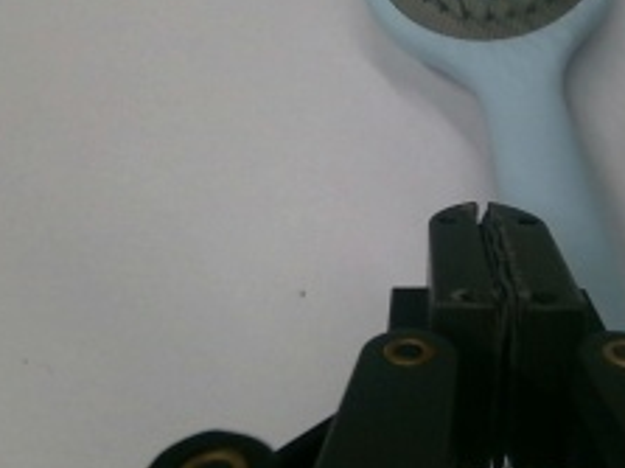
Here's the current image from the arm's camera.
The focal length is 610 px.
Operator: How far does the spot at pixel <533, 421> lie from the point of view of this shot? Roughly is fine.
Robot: It's about 3 in away.
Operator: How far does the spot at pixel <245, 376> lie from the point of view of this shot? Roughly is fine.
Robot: It's about 6 in away.
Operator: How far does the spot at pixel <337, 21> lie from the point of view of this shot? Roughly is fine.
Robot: It's about 7 in away.
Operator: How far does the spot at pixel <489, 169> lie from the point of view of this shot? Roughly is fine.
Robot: It's about 6 in away.
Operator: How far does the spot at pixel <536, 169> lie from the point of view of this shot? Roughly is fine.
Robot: It's about 5 in away.
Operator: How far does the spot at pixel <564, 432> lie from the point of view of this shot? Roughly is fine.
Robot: It's about 3 in away.
